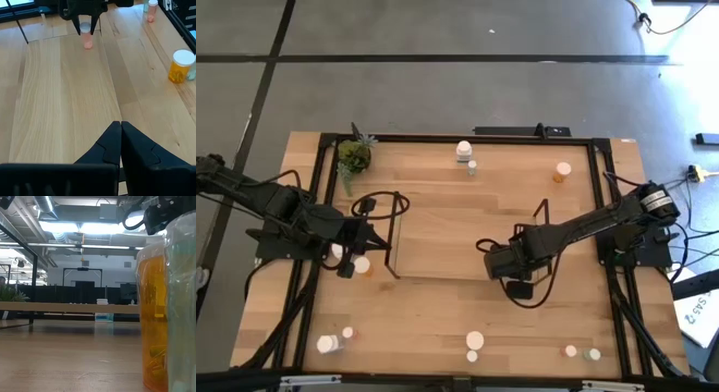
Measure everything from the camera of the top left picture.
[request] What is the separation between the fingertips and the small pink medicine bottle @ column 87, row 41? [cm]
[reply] 34.7
